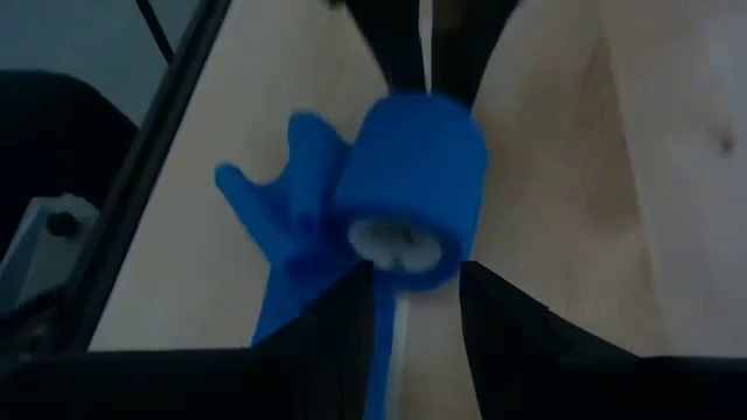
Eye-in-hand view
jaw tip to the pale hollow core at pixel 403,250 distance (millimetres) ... 11
